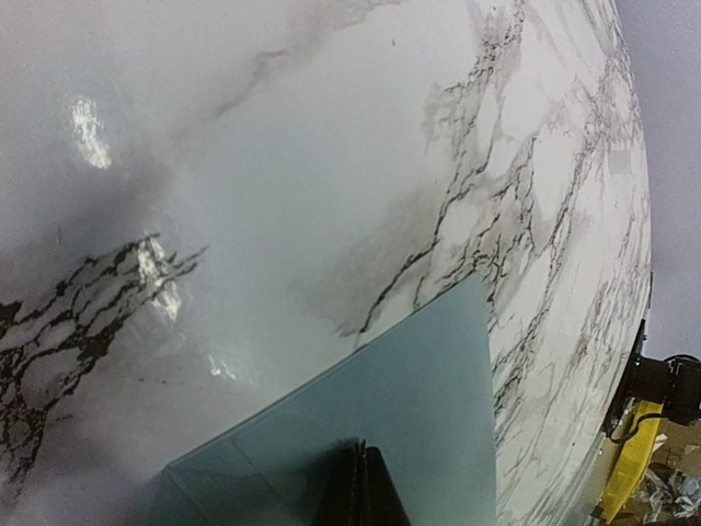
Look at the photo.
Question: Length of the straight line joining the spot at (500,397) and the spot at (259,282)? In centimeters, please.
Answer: 12.5 centimeters

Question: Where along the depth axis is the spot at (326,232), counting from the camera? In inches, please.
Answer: 3.3 inches

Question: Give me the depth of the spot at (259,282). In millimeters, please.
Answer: 75 millimeters

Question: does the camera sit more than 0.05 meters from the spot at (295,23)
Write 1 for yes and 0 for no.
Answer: 1

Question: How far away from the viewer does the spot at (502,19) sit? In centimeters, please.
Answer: 12.7 centimeters

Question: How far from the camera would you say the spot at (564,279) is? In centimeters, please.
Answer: 18.5 centimeters

